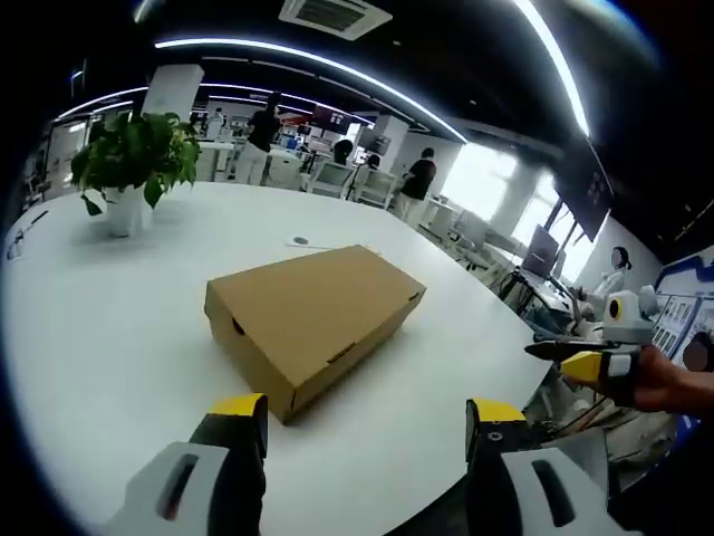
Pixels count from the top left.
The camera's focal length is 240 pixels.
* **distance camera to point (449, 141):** 176.4 inches.
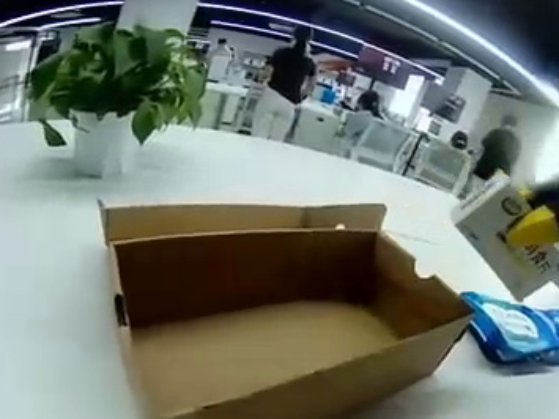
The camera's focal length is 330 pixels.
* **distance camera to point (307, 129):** 118.6 inches.
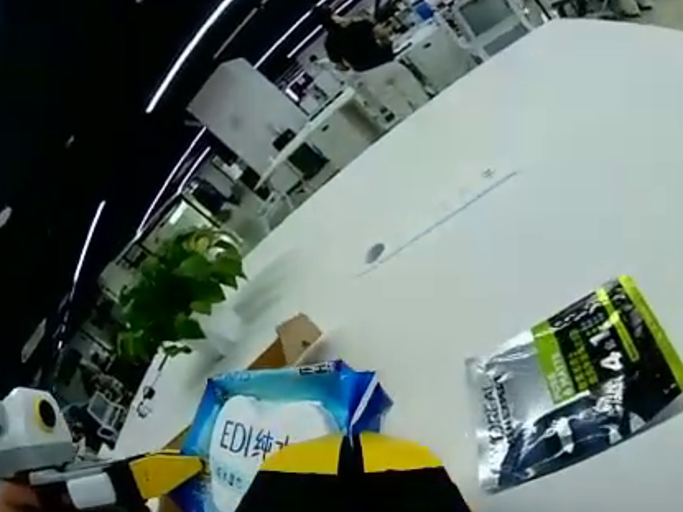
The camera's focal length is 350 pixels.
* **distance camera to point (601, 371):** 7.1 inches.
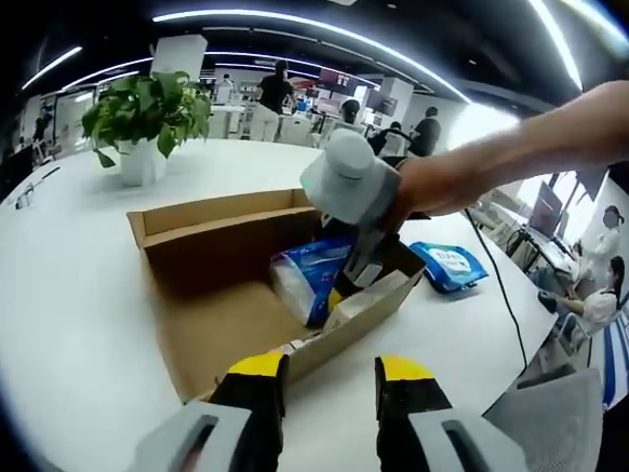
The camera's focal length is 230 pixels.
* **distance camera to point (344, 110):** 88.3 inches.
